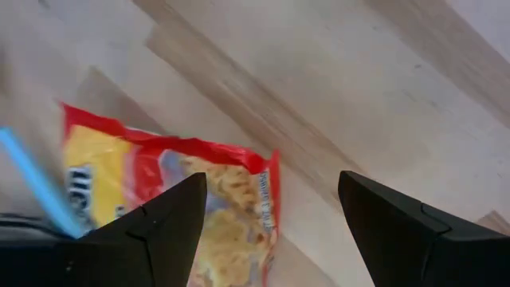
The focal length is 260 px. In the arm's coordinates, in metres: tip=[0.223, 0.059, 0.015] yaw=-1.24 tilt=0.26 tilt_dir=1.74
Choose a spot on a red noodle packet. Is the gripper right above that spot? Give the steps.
Red noodle packet: pixel (231, 214)
Going straight down, the gripper lands at: (279, 184)
Error right in the image: about -0.020 m
Error up in the image: about -0.016 m
Image right, in the arm's axes = (cos(yaw), sin(yaw)) = (cos(-1.24), sin(-1.24)) = (0.325, -0.946)
Image up, in the arm's axes = (-sin(yaw), cos(yaw)) = (0.946, 0.325)
Move = error right * image right + error up * image up = -0.020 * (0.325, -0.946) + (-0.016) * (0.946, 0.325) = (-0.022, 0.014) m
Target = tip + move = (0.223, 0.059) + (-0.022, 0.014) = (0.201, 0.073) m
Length of the move = sqrt((-0.022)^2 + 0.014^2) = 0.026 m
Lined up (within 0.02 m)? 0.026 >= 0.02, so no
